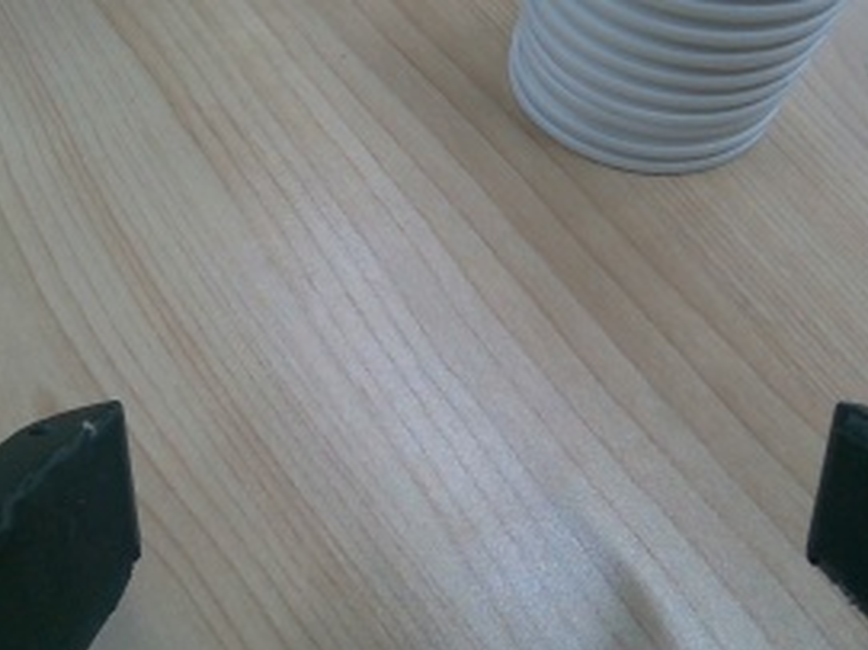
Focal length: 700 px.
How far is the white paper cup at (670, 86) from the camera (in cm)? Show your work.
Physical size ≈ 6.5 cm
Opposite edges: (514, 86), (789, 86)
Size in the image = 789 − 514 = 275 px
Depth = focal length × physical size / size in the image = 700 × 6.5 / 275 = 16.5 cm
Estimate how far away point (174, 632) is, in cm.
12.2
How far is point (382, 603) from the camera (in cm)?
12.6
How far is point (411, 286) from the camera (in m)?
0.158
